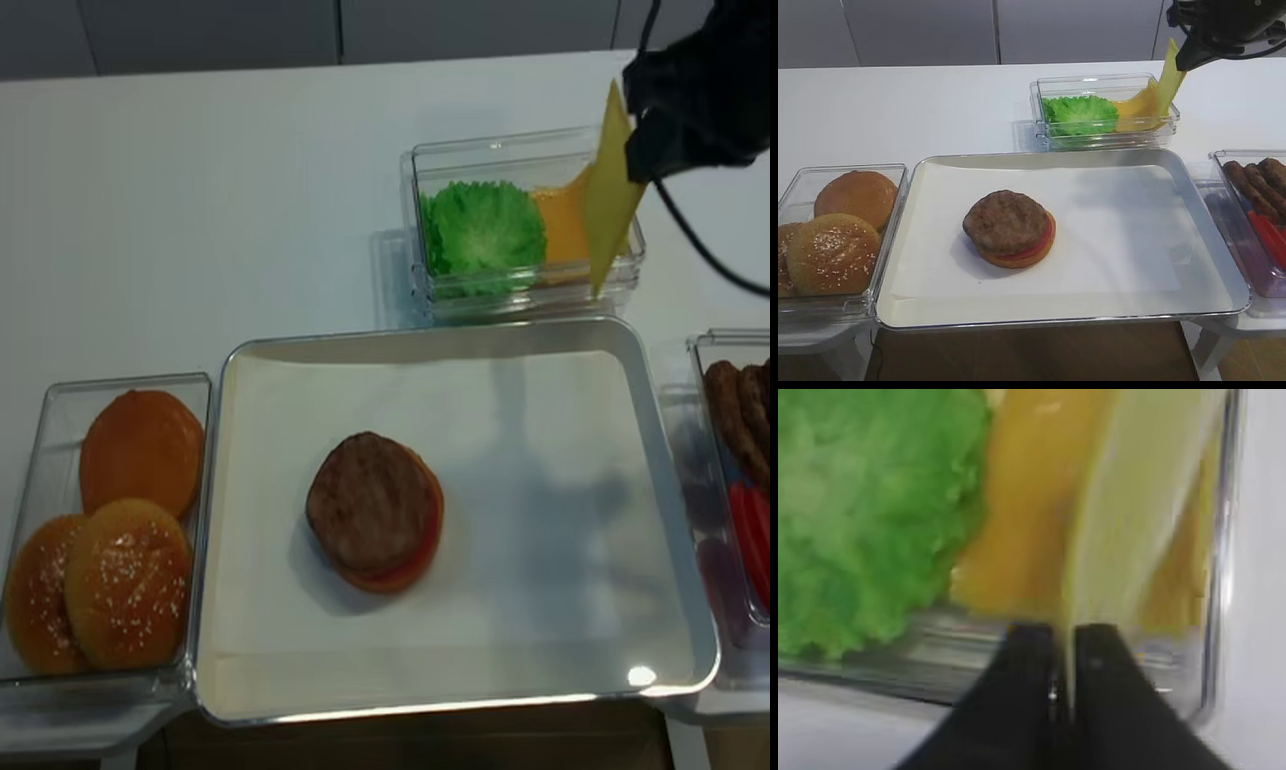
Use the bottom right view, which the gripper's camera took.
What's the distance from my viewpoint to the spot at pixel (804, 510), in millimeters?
262 mm
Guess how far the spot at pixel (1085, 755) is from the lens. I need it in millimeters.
95 mm
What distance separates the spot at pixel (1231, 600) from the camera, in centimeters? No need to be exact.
26 cm
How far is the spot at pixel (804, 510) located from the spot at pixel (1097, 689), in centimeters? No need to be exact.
18 cm
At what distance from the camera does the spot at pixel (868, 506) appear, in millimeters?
256 mm
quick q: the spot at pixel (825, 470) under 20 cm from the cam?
Nope
